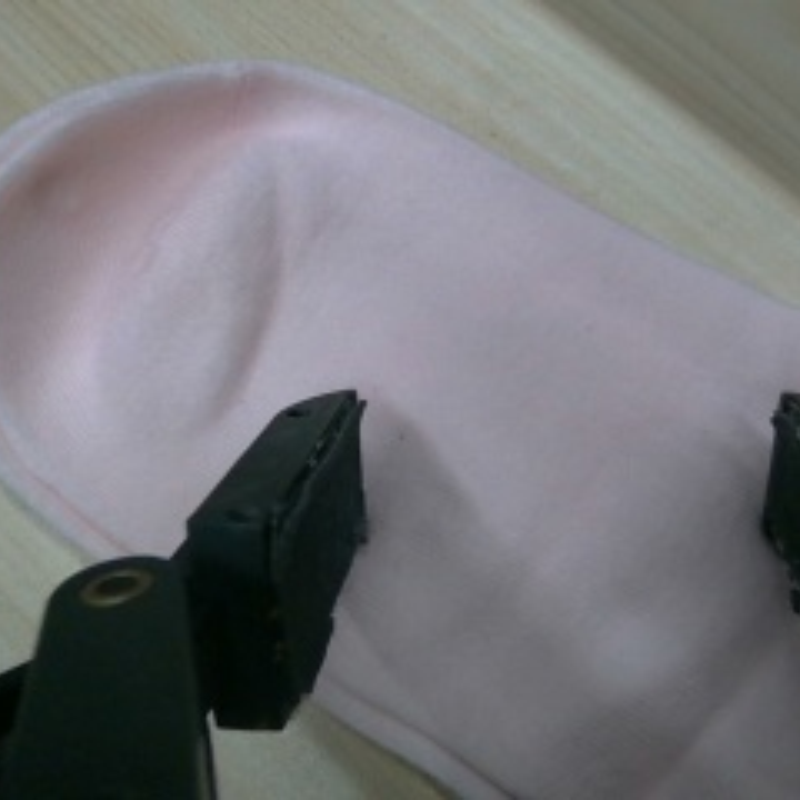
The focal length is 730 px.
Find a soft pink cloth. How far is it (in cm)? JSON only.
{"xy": [231, 241], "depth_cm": 12.6}
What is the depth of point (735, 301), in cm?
12.1
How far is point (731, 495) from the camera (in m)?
0.113
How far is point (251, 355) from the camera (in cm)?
12.0
